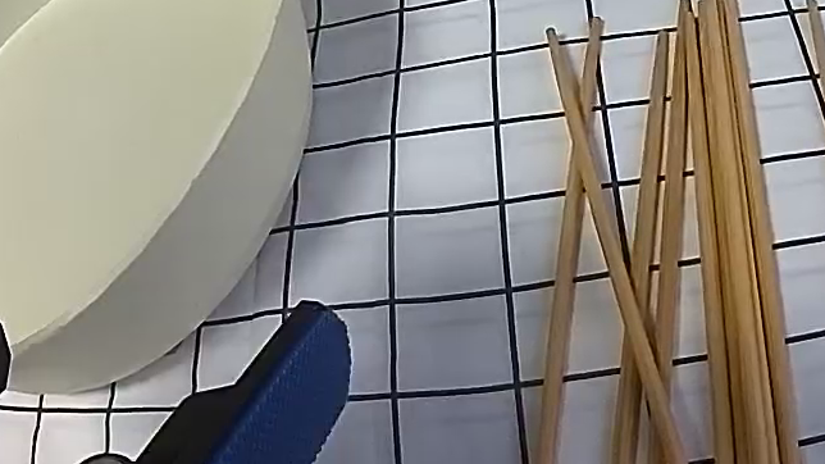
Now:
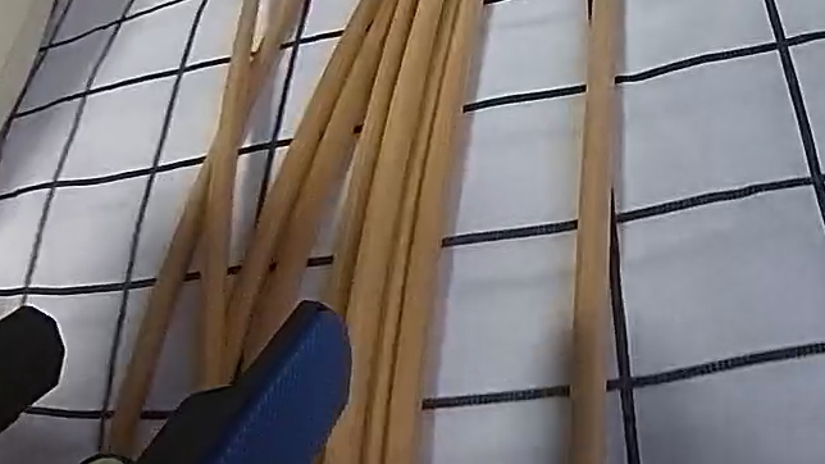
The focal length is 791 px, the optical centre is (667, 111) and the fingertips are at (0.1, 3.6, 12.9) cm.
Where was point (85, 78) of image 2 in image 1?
[385, 121]
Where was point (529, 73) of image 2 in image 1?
[791, 142]
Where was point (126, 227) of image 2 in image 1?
[493, 250]
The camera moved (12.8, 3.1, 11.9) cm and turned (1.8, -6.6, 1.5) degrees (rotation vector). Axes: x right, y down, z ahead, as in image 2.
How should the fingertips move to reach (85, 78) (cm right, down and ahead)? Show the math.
In image 1: (385, 121)
Lens distortion: too large to triangulate
Depth by eye ≈ 23.5 cm
Right of the camera ≈ -21.6 cm
Down from the camera ≈ -1.2 cm
Offset = (right, down, depth) − fingertips = (-21.6, -1.2, 23.5) − (0.1, 3.6, 12.9) = (-21.7, -4.8, 10.6) cm
Would the fingertips close on that exact spot? no
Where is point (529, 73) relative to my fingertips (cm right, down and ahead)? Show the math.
In image 1: (791, 142)
Lens distortion: small
Without the rotation = (791, 142) rotated by (-1.8, 6.6, -1.5) degrees = (888, 163)
Disparity in x = 888 − 529 = 359 px
Pixels from centre = 888 − 667 = 221 px
Depth = (focal length × move right − pixels from centre × move ahead) / disparity = (791 × 12.8 − 221 × 11.9) / 359 = (10124.8 − 2629.9) / 359 = 7494.9 / 359 = 20.9 cm
Right of the camera = (x − centre x) × depth / focal length = (529 − 667) × 20.9 / 791 = -3.6 cm
Down from the camera = (y − centre y) × depth / focal length = (73 − 111) × 20.9 / 791 = -1.0 cm
Offset = (right, down, depth) − fingertips = (-3.6, -1.0, 20.9) − (0.1, 3.6, 12.9) = (-3.7, -4.6, 8.0) cm
Would the fingertips close on that exact spot? no
